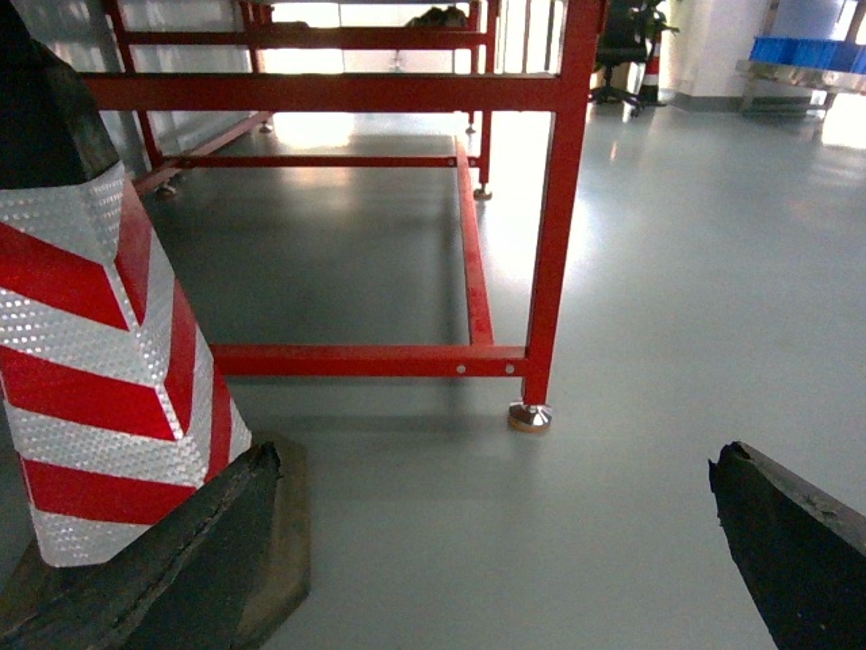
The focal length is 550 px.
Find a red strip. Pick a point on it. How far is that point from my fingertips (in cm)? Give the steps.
Where the fingertips would meet: at (489, 460), depth ≈ 10.1 cm
Red strip: at (37, 270), depth ≈ 44.4 cm
Ahead = object depth - fingertip depth = 44.4 - 10.1 = 34.3 cm
Right of the fingertips ≈ -33.9 cm
Down from the fingertips ≈ -7.8 cm
Total distance = √(ahead² + right² + down²) = √(34.3² + (-33.9)² + (-7.8)²) = 48.9 cm
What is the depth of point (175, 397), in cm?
54.8
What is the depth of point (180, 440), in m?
0.551
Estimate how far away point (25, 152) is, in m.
0.414
